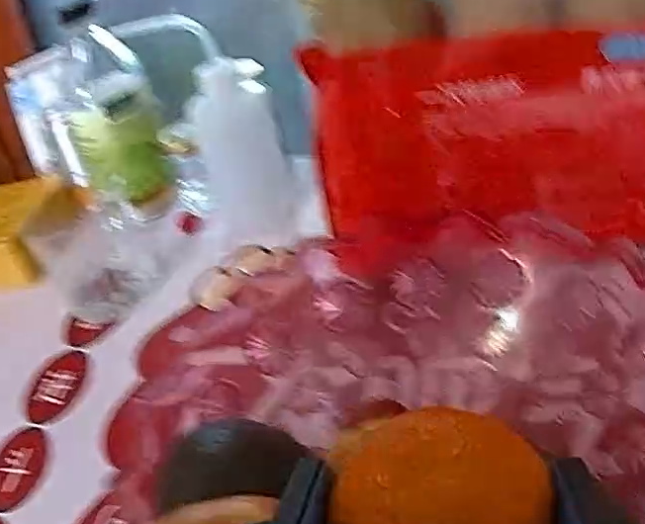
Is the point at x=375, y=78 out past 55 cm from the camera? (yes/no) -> no
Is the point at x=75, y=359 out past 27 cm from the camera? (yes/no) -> yes
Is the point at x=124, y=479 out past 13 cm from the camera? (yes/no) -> yes
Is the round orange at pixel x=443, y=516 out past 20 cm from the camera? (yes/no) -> no
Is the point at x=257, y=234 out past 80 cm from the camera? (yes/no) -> no
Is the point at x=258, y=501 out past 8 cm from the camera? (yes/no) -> yes
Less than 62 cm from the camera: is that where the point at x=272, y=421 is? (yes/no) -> yes
